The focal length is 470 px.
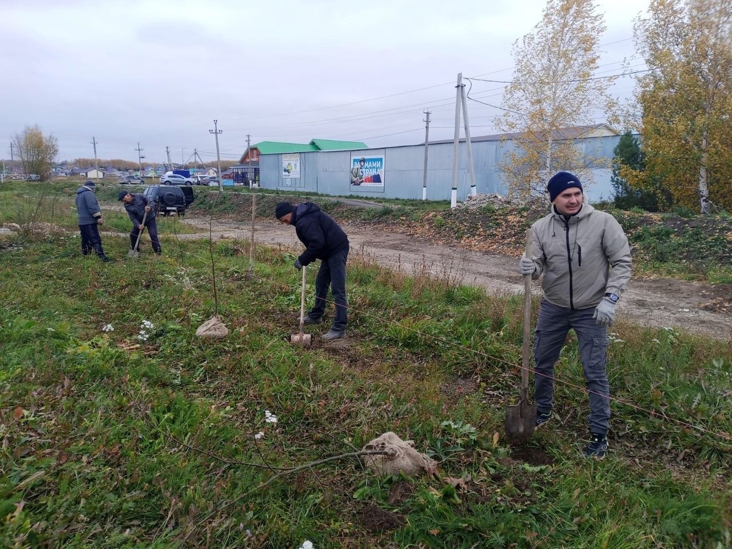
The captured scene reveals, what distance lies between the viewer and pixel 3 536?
2035 mm

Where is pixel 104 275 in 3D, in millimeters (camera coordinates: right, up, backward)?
(-4160, -14, -7527)

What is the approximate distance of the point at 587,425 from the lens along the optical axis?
143 inches

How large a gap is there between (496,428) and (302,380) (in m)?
1.66

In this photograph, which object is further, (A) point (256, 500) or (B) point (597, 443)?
(B) point (597, 443)

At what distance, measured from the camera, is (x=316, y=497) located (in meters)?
2.71

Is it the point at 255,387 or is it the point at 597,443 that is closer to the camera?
the point at 597,443

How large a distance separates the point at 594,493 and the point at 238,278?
6.21 meters

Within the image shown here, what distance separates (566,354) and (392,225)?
13.6m

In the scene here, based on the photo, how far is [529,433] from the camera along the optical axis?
3.30m

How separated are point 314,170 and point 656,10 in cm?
2414

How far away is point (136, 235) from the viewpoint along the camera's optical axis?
10.2 meters

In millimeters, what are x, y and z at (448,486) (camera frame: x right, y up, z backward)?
(474, -1224, -2729)

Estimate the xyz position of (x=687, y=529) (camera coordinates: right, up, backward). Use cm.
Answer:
(164, -130, -242)

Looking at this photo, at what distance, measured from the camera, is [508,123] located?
16.4 m

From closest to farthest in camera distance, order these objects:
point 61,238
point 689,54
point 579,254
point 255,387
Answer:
1. point 579,254
2. point 255,387
3. point 61,238
4. point 689,54

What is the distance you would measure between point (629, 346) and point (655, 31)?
53.7 feet

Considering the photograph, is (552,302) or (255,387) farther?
(255,387)

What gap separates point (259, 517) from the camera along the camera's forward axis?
8.27 feet

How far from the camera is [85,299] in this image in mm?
6281

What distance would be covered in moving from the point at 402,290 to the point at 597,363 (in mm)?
3709

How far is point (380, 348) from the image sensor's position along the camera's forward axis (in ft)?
16.6

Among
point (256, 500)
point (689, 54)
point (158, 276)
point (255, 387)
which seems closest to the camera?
point (256, 500)
